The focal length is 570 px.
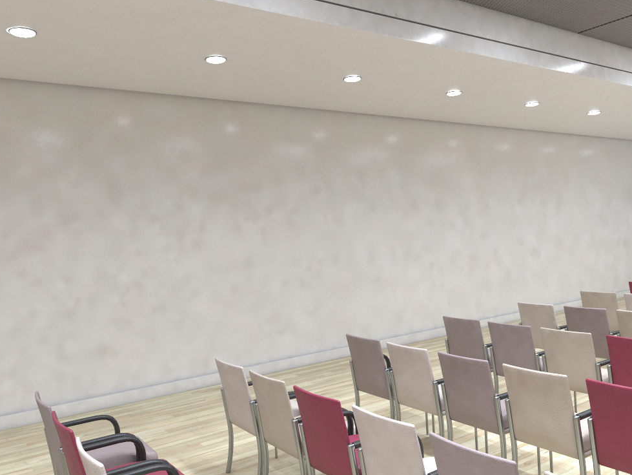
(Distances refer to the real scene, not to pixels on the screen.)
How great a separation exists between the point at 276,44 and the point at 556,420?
3.79m

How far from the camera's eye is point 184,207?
6888 mm

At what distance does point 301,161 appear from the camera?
310 inches

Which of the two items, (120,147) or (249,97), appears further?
(249,97)

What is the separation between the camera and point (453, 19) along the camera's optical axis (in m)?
5.60

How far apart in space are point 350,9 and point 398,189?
169 inches

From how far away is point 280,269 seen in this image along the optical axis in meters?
7.63

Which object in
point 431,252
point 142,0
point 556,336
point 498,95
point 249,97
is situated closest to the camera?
point 142,0

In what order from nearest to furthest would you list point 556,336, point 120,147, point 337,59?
point 556,336 → point 337,59 → point 120,147

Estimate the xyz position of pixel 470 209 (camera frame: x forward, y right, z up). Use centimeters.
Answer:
(982, 266, 49)

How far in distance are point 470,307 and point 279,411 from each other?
22.3 feet

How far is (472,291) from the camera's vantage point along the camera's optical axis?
9.79 m

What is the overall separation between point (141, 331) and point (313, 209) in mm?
2816

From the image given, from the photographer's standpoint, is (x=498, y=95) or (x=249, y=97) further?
(x=498, y=95)

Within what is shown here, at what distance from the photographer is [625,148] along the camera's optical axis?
42.2 ft

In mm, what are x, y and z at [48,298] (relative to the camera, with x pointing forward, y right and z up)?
(6014, -2798, -642)

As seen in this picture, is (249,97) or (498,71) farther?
(249,97)

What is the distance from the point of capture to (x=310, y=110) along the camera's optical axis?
7.96 meters

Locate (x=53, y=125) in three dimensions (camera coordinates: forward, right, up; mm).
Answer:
(6084, -2771, 1181)

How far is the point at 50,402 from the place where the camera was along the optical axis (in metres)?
6.00

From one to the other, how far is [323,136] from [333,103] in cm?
58

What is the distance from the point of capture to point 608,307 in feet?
22.4

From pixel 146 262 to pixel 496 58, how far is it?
4439 millimetres
